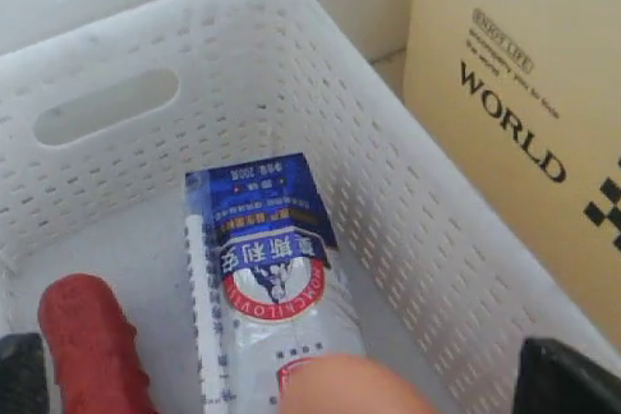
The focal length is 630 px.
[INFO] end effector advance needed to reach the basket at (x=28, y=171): 5 inches.
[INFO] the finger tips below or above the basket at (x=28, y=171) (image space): Below.
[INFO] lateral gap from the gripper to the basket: Left 4 inches.
